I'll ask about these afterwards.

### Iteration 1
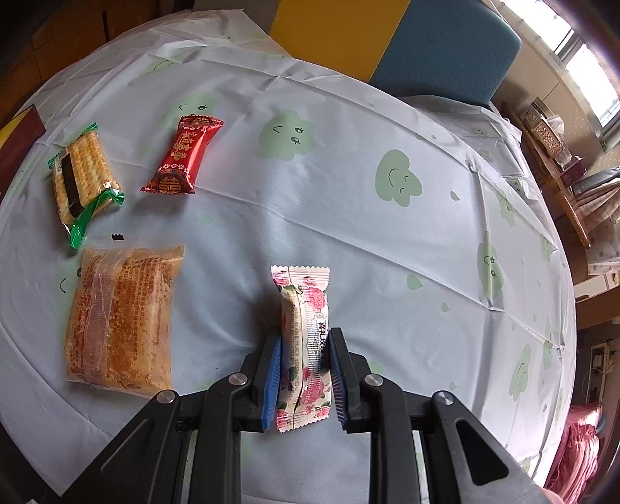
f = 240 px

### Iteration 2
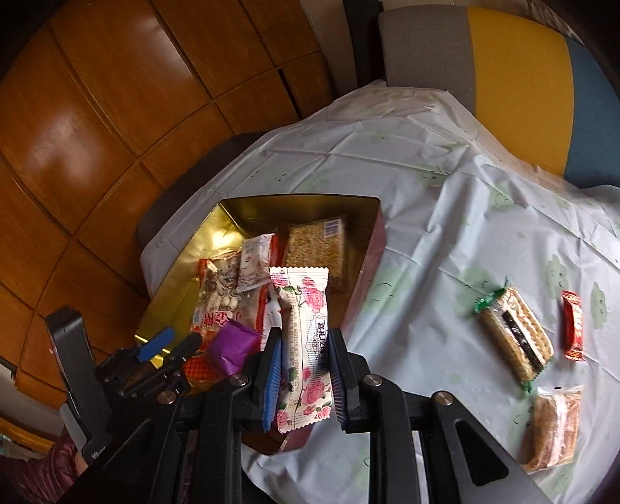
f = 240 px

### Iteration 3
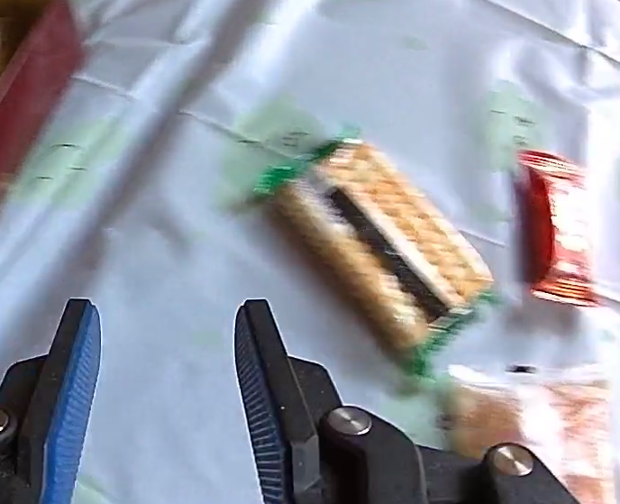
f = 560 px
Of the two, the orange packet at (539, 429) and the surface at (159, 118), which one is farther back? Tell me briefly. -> The surface at (159, 118) sits farther back.
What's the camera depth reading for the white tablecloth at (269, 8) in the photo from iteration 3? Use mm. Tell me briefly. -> Its depth is about 293 millimetres.
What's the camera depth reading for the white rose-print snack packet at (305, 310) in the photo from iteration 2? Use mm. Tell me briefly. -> About 111 millimetres.
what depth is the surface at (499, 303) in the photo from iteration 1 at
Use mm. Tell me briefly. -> Roughly 167 millimetres.
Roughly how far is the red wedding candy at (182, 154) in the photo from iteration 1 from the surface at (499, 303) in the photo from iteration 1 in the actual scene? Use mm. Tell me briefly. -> About 286 millimetres, straight-line.
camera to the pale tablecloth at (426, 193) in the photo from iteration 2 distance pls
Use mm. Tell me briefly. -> Approximately 289 millimetres.
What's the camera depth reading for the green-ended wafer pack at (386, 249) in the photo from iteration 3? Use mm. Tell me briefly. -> Depth: 223 millimetres.
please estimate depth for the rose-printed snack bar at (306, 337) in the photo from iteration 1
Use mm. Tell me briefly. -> About 106 millimetres.
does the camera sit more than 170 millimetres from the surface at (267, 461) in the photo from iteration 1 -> No.
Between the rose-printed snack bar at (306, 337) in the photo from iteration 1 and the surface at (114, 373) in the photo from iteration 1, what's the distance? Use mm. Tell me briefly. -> roughly 93 millimetres
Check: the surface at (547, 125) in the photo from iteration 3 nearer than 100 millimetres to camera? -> No.
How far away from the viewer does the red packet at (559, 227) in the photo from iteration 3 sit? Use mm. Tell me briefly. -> It's 239 millimetres away.
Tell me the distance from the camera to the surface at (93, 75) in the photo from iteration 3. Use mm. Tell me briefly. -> Close to 274 millimetres.
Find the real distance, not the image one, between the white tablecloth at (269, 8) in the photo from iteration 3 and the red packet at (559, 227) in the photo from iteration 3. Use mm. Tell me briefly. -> About 196 millimetres apart.
